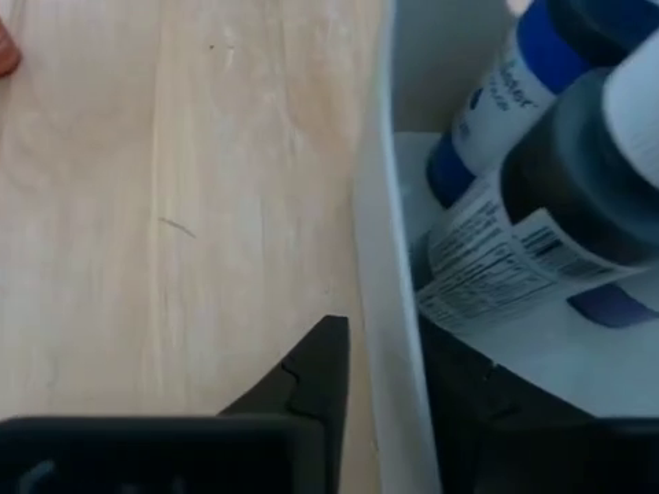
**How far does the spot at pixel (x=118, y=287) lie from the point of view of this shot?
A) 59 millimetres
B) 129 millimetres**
B

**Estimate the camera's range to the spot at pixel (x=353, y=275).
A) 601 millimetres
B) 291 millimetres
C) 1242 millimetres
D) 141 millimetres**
D

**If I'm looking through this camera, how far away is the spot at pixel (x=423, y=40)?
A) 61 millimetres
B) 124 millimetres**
B

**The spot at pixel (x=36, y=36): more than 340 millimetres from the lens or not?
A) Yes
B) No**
B

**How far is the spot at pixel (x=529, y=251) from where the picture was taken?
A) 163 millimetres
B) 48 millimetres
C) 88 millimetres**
C

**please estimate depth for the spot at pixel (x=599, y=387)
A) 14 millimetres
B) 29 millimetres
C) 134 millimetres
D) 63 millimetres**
C

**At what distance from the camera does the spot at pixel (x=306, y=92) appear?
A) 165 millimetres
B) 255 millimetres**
A

